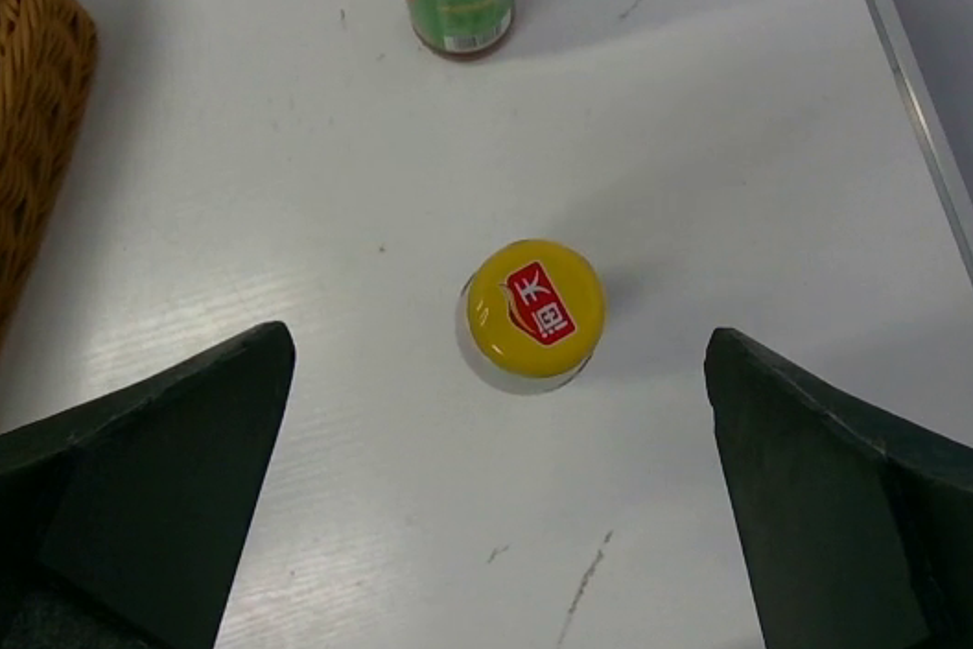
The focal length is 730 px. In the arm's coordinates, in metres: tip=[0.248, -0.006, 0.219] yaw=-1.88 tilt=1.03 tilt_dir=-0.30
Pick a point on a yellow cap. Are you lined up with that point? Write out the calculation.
Yellow cap: pixel (537, 312)
Where the gripper would land if lowered straight down: (510, 350)
Error right in the picture ≈ 0.009 m
Error up in the picture ≈ 0.012 m
Picture right, in the arm's axes = (cos(yaw), sin(yaw)) = (cos(-1.88), sin(-1.88)) = (-0.304, -0.953)
Picture up, in the arm's axes = (-sin(yaw), cos(yaw)) = (0.953, -0.304)
Move = error right × picture right + error up × picture up = 0.009 × (-0.304, -0.953) + 0.012 × (0.953, -0.304) = (0.009, -0.012) m
Goal = tip + move = (0.248, -0.006) + (0.009, -0.012) = (0.257, -0.018) m
Distance to move = √(0.009² + (-0.012)²) = 0.015 m
Lined up (within 0.02 m)? 0.015 < 0.02, so yes
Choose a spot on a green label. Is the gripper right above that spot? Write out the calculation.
Green label: pixel (459, 4)
Where the gripper would land if lowered straight down: (510, 350)
Error right in the picture ≈ -0.024 m
Error up in the picture ≈ 0.148 m
Picture right, in the arm's axes = (cos(yaw), sin(yaw)) = (cos(-1.88), sin(-1.88)) = (-0.304, -0.953)
Picture up, in the arm's axes = (-sin(yaw), cos(yaw)) = (0.953, -0.304)
Move = error right × picture right + error up × picture up = -0.024 × (-0.304, -0.953) + 0.148 × (0.953, -0.304) = (0.148, -0.022) m
Goal = tip + move = (0.248, -0.006) + (0.148, -0.022) = (0.396, -0.028) m
Distance to move = √(0.148² + (-0.022)²) = 0.150 m
Lined up (within 0.02 m)? 0.150 ≥ 0.02, so no
